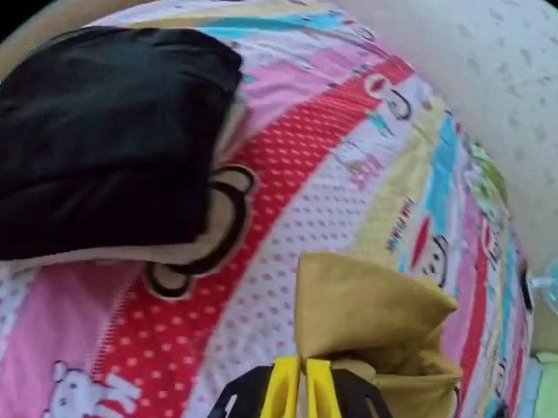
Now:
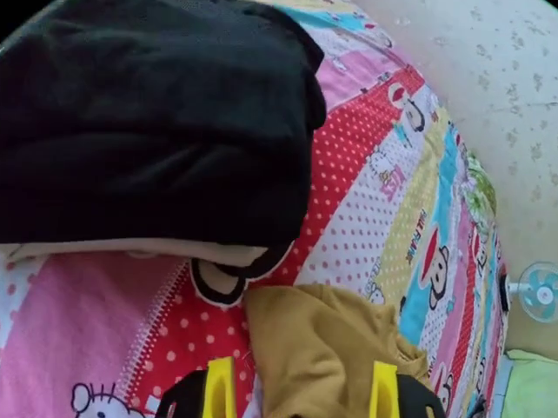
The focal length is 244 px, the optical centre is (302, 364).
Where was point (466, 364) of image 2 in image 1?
[479, 365]
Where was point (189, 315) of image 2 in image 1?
[143, 308]
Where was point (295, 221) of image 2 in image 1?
[198, 217]
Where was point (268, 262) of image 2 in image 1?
[214, 259]
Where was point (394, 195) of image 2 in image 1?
[366, 184]
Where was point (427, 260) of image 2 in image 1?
[416, 250]
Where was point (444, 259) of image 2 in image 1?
[441, 249]
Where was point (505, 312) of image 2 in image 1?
[529, 310]
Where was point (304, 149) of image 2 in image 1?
[198, 156]
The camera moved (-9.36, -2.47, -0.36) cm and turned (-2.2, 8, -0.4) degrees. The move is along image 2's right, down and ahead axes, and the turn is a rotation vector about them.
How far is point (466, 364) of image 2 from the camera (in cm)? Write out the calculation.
Same point in image 1: (479, 365)
Lens distortion: too large to triangulate
Depth ≈ 67.2 cm
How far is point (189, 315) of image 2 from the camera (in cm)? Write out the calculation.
Same point in image 1: (143, 308)
Lens distortion: too large to triangulate
Depth ≈ 18.6 cm
